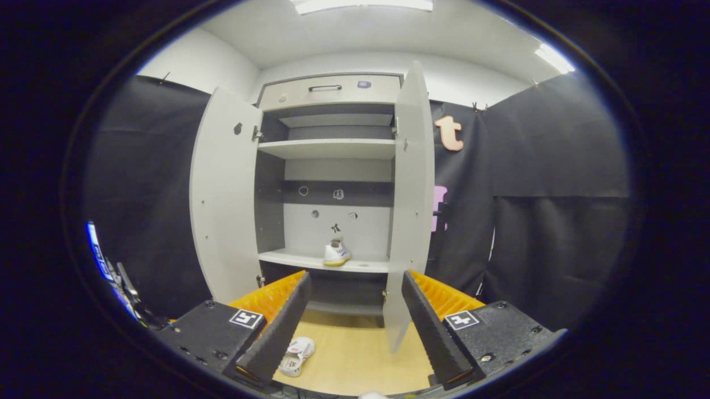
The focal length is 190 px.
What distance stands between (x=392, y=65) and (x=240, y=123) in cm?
158.2

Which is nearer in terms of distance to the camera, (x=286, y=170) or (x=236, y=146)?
(x=236, y=146)

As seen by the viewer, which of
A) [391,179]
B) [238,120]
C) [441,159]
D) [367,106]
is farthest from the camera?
[441,159]

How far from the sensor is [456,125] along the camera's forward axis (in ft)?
3.35

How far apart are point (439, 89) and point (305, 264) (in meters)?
1.54

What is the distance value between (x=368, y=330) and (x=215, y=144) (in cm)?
87.3

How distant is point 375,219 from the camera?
31.93 inches

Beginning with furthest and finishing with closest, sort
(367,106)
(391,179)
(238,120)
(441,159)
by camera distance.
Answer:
(441,159)
(391,179)
(367,106)
(238,120)

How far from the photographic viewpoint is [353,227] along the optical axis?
81.8cm

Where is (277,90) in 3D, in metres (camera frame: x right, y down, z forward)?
(-0.287, -0.465, 0.530)

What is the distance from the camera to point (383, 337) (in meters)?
0.50

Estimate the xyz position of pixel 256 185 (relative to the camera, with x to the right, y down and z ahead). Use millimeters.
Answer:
(-347, -59, 581)

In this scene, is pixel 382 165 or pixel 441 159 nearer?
pixel 382 165

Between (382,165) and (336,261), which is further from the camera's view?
(382,165)

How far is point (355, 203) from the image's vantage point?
814 mm

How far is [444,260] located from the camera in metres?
1.03

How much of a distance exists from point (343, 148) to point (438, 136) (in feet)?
2.50

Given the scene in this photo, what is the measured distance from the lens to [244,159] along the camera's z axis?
49.9 cm

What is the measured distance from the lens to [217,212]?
0.39 meters

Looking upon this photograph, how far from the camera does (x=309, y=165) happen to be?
82.3cm

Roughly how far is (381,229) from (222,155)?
69.9 cm

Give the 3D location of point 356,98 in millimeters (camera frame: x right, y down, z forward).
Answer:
(4, -379, 523)

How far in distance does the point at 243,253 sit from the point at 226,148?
14.51 inches
